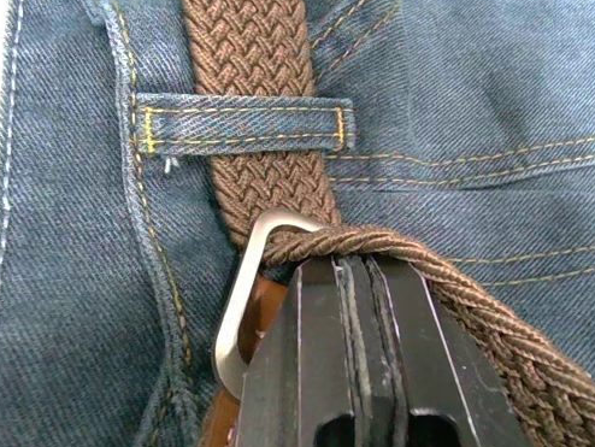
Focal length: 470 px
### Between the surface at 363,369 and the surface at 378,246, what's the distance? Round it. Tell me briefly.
About 1 inch apart.

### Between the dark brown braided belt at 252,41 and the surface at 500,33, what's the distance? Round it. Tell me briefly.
About 3 inches apart.

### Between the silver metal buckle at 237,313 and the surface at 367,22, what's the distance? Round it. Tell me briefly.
About 3 inches apart.

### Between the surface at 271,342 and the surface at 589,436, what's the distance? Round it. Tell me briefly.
About 2 inches apart.

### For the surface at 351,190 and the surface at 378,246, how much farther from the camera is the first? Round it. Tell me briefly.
About 1 inch further away.

